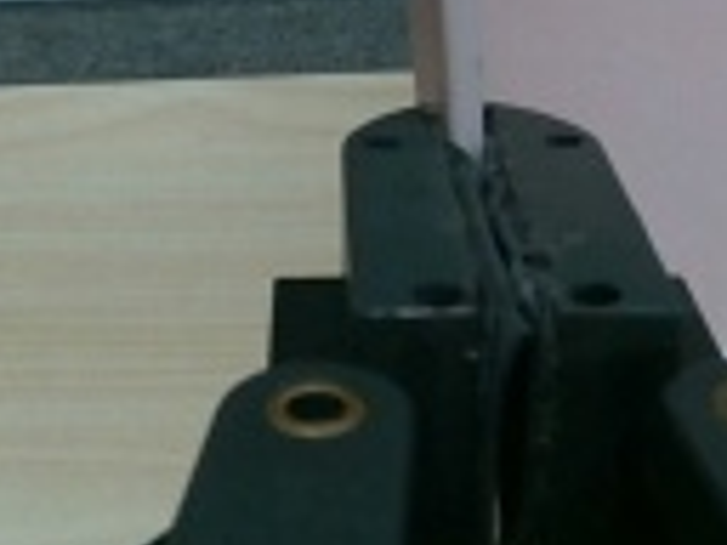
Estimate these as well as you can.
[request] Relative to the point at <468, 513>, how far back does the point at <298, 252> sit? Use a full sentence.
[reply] Relative to the point at <468, 513>, the point at <298, 252> is further back by 8.8 in.
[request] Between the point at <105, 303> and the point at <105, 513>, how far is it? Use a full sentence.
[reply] The vector from the point at <105, 513> to the point at <105, 303> has a length of 2.0 in.
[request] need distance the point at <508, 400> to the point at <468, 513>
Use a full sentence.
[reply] The vector from the point at <508, 400> to the point at <468, 513> has a length of 0.3 in.
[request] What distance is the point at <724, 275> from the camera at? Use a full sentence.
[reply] From where the picture was taken, the point at <724, 275> is about 7.0 in away.
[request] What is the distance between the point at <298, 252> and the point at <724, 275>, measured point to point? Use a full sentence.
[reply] The 3D distance between the point at <298, 252> and the point at <724, 275> comes to 5.7 in.
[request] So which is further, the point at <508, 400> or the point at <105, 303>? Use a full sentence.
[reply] Between the point at <508, 400> and the point at <105, 303>, the more distant from the lens is the point at <105, 303>.
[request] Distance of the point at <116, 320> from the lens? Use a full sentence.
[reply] The z-distance from the camera to the point at <116, 320> is 11.5 in.
